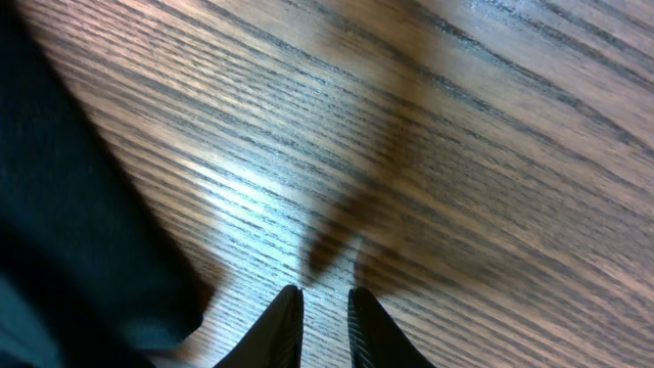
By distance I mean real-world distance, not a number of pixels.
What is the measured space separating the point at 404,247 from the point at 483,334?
3.9cm

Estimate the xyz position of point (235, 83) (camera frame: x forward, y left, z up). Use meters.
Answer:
(0.083, 0.022, 0.025)

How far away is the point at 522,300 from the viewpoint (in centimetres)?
9.3

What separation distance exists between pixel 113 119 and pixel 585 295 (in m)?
0.139

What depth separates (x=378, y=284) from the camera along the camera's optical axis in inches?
3.90

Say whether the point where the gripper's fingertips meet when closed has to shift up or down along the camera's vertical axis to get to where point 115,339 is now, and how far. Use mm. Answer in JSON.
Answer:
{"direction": "down", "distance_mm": 23}

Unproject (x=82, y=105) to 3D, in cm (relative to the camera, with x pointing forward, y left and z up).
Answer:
(9.3, 6.9, 2.2)

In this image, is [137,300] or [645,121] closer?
[645,121]

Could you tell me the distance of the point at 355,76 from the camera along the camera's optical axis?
7.8 cm

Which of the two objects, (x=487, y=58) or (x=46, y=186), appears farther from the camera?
(x=46, y=186)

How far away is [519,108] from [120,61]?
0.327 ft

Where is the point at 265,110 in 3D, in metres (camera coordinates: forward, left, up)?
(0.085, 0.015, 0.018)

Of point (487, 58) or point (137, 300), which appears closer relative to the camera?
point (487, 58)

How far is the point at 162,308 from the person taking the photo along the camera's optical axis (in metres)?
0.112

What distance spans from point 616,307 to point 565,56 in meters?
0.069

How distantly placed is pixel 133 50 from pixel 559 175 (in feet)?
0.361

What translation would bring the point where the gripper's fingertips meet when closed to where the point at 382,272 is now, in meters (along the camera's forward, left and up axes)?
(0.002, -0.017, 0.009)

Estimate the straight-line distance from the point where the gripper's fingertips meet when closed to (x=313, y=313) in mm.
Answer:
15

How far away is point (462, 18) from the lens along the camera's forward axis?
0.069m

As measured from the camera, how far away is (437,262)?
9.3 cm

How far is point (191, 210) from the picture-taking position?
0.100 metres

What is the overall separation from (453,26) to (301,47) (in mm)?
34

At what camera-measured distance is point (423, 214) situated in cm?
8.8

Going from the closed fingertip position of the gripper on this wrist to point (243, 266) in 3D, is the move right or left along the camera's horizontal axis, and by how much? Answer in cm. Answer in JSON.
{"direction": "left", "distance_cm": 2.5}

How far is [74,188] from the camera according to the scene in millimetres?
99
